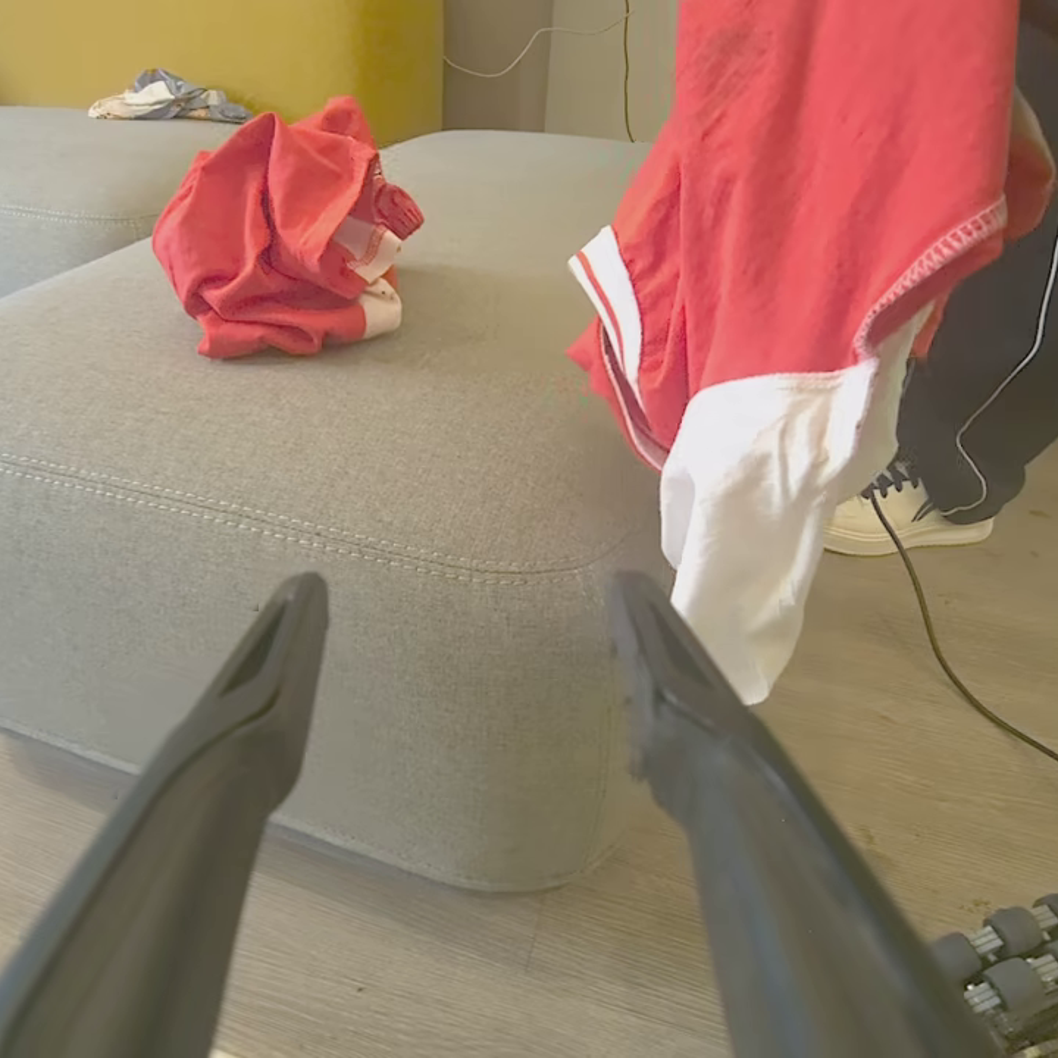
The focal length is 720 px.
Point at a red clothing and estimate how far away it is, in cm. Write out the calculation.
Location: (288, 222)
Edges: (240, 128), (336, 341)
Apparent span = sqrt((336 - 240)^2 + (341 - 128)^2) = 234 px
Real span ≈ 12.3 cm
Distance from the camera = focal length * real span / apparent span = 720 * 12.3 / 234 = 37.8 cm
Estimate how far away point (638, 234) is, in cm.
27.2
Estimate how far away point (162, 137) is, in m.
0.968
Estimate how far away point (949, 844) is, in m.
0.598
